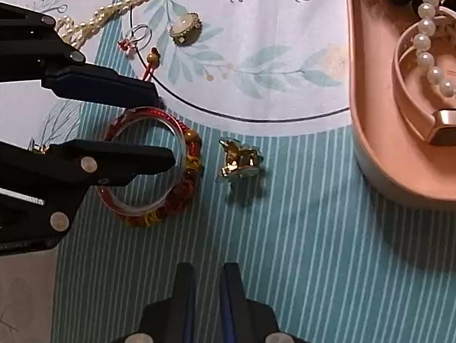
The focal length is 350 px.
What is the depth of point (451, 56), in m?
0.127
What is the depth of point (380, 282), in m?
0.131
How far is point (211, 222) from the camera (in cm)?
16.6
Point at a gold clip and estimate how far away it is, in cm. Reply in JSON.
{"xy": [239, 159], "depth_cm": 15.2}
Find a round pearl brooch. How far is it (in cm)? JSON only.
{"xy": [186, 28], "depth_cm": 18.2}
